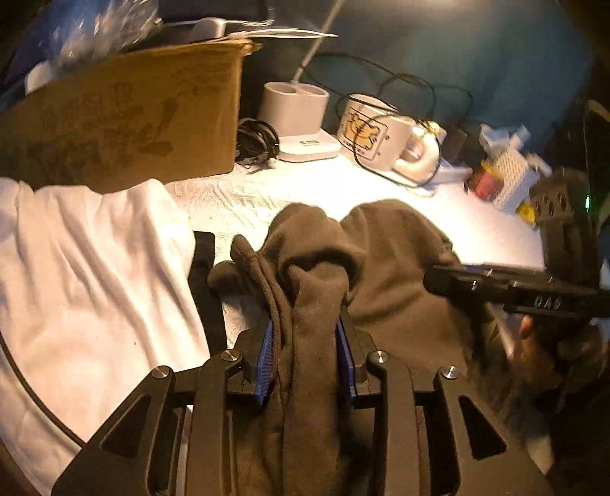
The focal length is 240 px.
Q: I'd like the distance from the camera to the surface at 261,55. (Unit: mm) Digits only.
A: 206
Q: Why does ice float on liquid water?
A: Ice floats because it is less dense than liquid water.
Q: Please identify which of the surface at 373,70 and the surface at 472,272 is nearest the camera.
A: surface at 472,272
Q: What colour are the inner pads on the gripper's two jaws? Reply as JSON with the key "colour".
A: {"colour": "blue"}
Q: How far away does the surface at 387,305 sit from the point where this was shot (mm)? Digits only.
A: 134
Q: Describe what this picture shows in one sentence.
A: A gripper holds a bunched-up piece of dark brown fabric over a cluttered table, with a white cloth to the left and a cardboard box, a mug and some cables behind.
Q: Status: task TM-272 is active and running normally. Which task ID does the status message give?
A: TM-272
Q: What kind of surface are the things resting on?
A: A white-topped table
